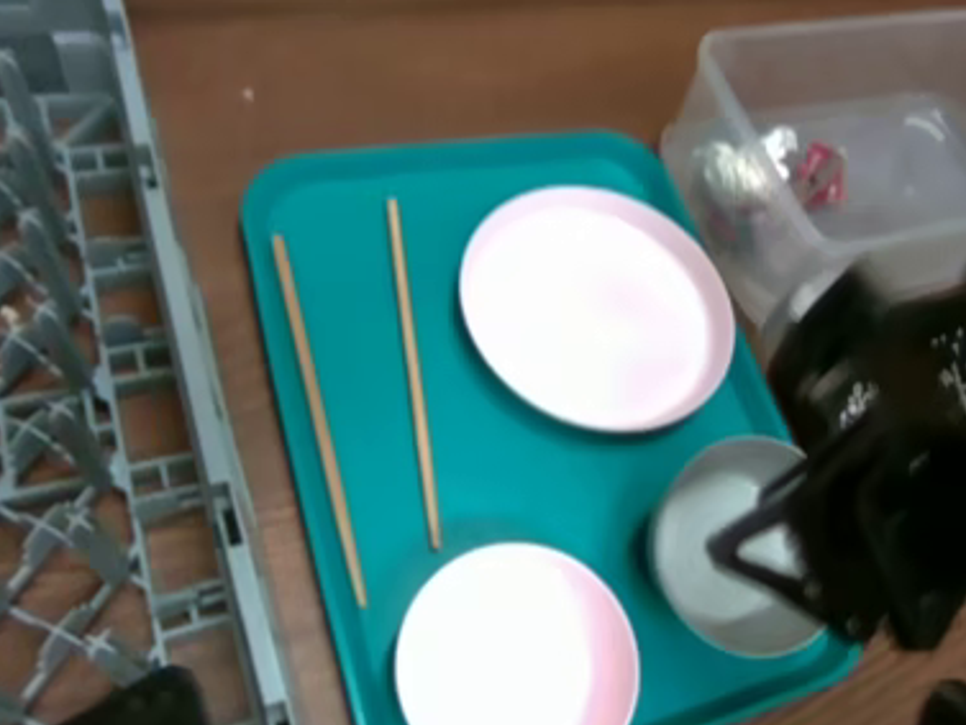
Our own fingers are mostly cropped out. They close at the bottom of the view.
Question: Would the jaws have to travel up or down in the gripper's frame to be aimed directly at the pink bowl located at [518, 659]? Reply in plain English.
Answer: You'd move down.

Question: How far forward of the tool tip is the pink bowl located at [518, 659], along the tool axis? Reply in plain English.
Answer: Around 10.8 in forward.

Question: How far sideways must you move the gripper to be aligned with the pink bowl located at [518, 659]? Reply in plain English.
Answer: From here, 0.9 in left.

